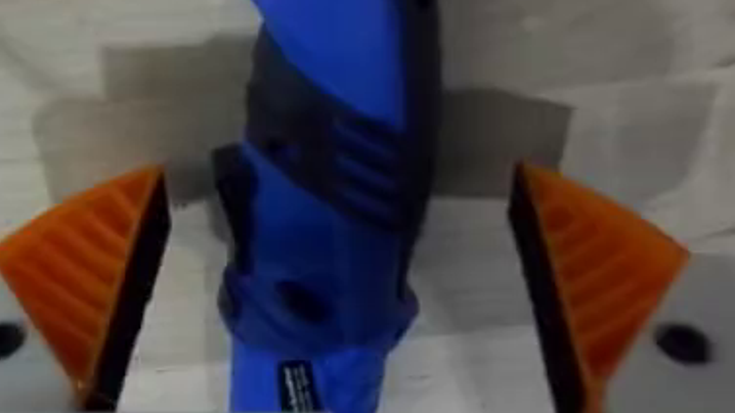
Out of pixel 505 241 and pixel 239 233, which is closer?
pixel 239 233

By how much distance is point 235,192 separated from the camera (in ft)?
0.56

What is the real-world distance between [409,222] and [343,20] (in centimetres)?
5.7

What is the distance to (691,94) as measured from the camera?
20.1 centimetres

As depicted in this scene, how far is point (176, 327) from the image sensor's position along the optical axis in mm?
239

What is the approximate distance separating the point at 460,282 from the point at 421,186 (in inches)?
2.81

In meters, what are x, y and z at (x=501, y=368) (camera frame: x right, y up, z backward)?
(0.048, -0.058, -0.265)

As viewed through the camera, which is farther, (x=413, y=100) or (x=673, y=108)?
(x=673, y=108)

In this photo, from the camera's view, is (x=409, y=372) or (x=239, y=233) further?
(x=409, y=372)

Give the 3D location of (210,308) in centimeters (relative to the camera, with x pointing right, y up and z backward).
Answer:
(-5.2, -3.3, -23.5)

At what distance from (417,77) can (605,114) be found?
0.241ft

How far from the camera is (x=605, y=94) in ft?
0.65

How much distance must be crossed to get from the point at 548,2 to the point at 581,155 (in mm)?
50

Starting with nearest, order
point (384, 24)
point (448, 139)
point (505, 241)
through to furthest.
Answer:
point (384, 24) → point (448, 139) → point (505, 241)

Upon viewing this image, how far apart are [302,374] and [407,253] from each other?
0.04 meters

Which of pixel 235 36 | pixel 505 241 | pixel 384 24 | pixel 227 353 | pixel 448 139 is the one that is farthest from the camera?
pixel 227 353

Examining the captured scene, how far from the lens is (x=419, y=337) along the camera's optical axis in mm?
252

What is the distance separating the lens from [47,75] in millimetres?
179

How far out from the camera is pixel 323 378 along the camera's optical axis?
0.20 metres

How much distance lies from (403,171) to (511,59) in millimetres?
48

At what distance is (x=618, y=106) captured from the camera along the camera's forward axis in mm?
201

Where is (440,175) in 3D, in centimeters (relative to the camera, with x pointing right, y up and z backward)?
(2.1, 0.9, -21.0)

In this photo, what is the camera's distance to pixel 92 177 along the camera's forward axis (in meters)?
0.20
